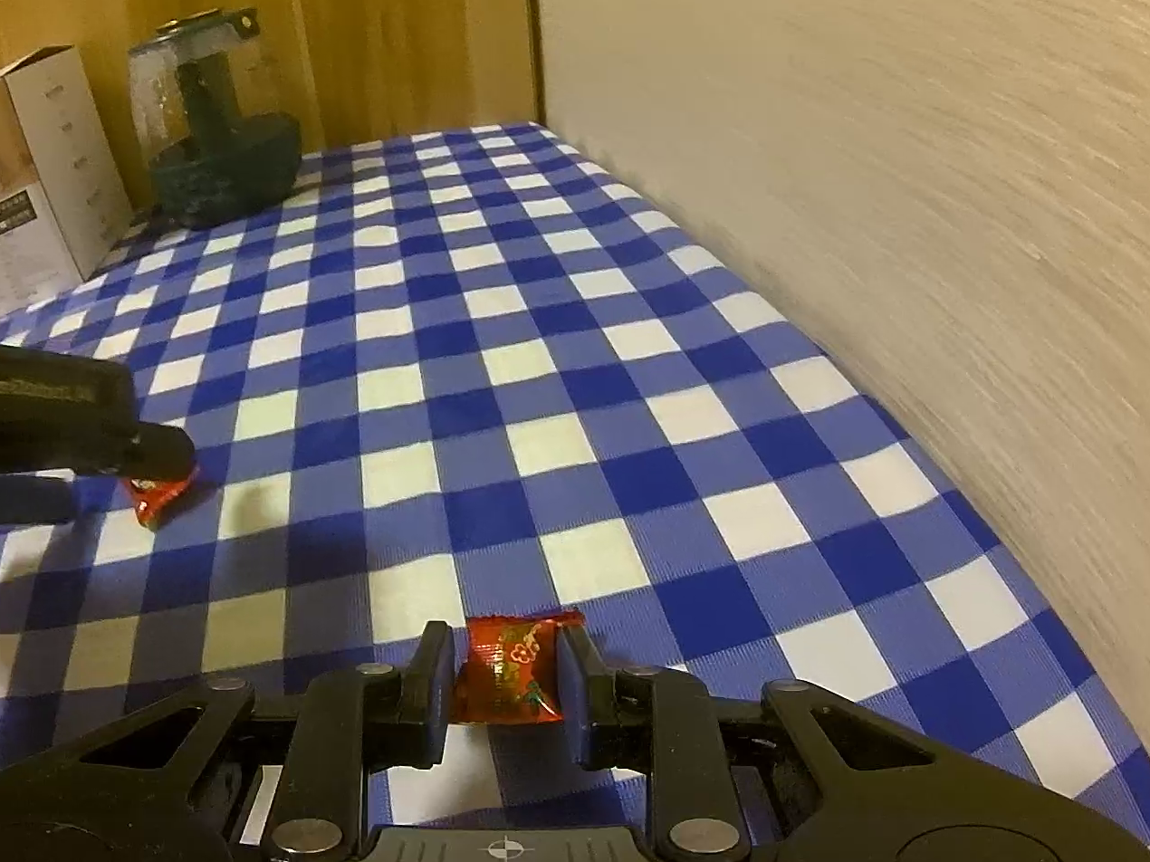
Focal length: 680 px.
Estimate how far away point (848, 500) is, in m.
0.207
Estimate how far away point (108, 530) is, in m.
0.235
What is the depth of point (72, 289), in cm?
42.2
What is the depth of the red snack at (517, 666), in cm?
14.0
